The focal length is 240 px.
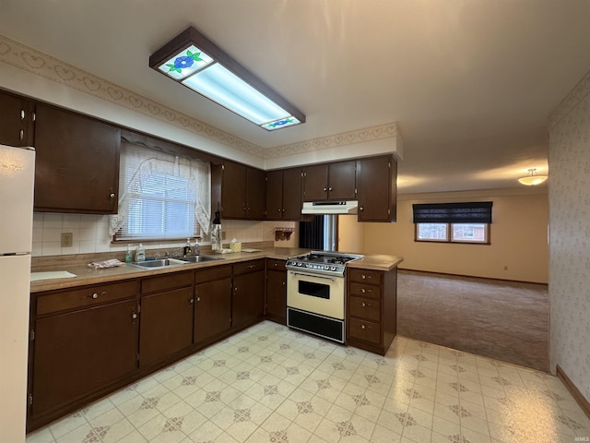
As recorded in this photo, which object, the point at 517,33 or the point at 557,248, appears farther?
the point at 557,248

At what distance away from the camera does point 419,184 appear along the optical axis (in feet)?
19.5

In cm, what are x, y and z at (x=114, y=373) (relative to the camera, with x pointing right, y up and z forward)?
(-138, -116, 185)

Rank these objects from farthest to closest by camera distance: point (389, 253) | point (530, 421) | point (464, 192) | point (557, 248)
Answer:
1. point (389, 253)
2. point (464, 192)
3. point (557, 248)
4. point (530, 421)

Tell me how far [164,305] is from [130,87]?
194 cm

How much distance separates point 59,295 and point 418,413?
101 inches

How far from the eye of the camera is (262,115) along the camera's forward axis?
2.45 meters

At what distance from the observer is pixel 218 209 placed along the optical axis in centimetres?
318

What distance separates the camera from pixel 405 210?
7.70m

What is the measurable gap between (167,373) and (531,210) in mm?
8289

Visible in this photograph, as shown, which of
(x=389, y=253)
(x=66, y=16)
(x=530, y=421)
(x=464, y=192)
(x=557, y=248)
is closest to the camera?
(x=66, y=16)

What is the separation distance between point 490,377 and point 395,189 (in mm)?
2051

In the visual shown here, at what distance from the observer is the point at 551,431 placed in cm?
157

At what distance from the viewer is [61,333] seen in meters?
1.59

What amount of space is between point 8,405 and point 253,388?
4.51 feet

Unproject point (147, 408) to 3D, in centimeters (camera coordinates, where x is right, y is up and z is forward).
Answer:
(-105, -132, 171)

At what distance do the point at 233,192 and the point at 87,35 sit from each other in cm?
200

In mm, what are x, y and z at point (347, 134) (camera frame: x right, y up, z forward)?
(652, 1090, 3023)

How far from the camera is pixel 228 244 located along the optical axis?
11.5 ft

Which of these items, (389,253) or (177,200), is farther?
(389,253)

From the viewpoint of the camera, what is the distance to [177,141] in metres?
2.59

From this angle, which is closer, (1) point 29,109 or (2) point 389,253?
(1) point 29,109

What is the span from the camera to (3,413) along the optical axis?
1081 mm
